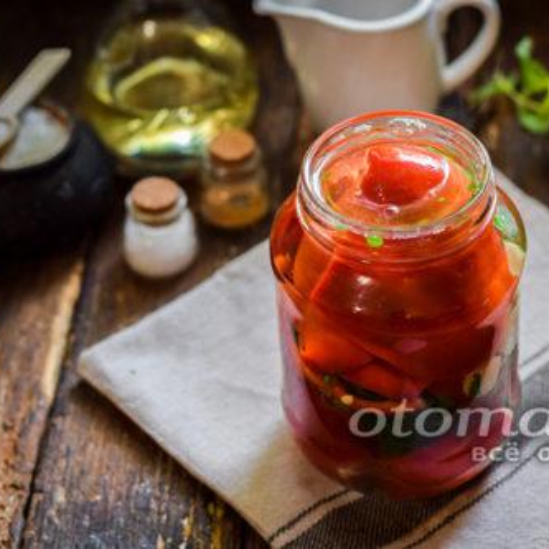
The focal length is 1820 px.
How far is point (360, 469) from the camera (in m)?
0.717
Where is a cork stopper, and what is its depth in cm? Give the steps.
Position in the image: (155, 195)
Opposite edges: (131, 198), (180, 192)
Span in the image = √((180 - 131)² + (198 - 192)²) = 49 px
True span ≈ 2.2 cm
Distance = focal length × true span / span in the image = 1820 × 2.2 / 49 = 81.7 cm
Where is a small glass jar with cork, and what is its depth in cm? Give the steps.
Position in the image: (159, 229)
Opposite edges: (154, 177), (162, 277)
Span in the image = √((162 - 154)² + (277 - 177)²) = 100 px
True span ≈ 4.5 cm
Distance = focal length × true span / span in the image = 1820 × 4.5 / 100 = 81.9 cm
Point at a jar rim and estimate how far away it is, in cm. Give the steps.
Position in the image: (406, 127)
Opposite edges: (300, 175), (492, 165)
Span in the image = √((492 - 300)² + (175 - 165)²) = 192 px
True span ≈ 7.2 cm
Distance = focal length × true span / span in the image = 1820 × 7.2 / 192 = 68.2 cm
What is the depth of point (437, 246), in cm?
65.6
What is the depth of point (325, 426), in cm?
71.1
